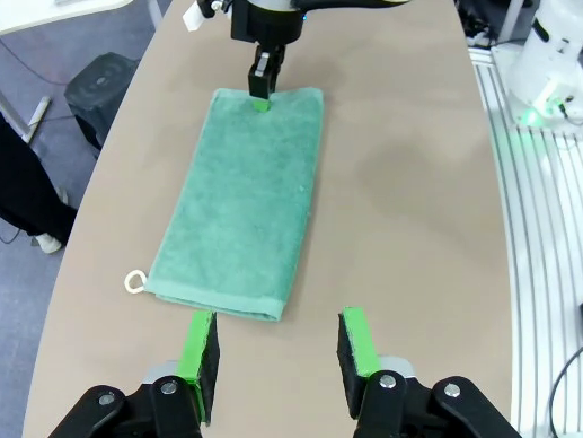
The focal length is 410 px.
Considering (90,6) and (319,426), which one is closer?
(319,426)

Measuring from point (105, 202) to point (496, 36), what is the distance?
2133mm

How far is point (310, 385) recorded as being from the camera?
419 millimetres

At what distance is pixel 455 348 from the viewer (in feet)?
1.40

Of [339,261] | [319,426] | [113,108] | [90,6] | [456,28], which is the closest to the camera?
[319,426]

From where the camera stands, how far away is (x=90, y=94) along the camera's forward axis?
1.25 metres

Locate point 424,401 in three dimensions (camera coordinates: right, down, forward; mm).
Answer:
(36, 49, 99)

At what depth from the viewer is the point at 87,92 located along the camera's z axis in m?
1.26

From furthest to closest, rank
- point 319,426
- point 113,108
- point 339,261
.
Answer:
1. point 113,108
2. point 339,261
3. point 319,426

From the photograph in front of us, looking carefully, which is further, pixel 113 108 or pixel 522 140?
pixel 113 108

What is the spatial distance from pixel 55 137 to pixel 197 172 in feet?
5.50

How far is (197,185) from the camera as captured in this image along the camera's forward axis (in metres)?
0.54

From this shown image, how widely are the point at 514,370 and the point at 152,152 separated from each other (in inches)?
25.12

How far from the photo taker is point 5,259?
1461mm

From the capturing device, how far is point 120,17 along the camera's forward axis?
220.6 cm

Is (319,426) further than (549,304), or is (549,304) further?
(549,304)

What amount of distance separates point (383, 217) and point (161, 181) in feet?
1.00

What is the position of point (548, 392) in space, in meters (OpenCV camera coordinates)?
(0.399, 0.264, 0.504)

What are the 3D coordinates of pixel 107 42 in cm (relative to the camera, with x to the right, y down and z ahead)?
(-108.0, -105.1, 210.1)

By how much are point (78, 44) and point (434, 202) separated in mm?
2453

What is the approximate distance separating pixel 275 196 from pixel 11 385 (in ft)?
4.69

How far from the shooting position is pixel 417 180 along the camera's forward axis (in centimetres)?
52.8

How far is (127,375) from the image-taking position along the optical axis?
17.05 inches
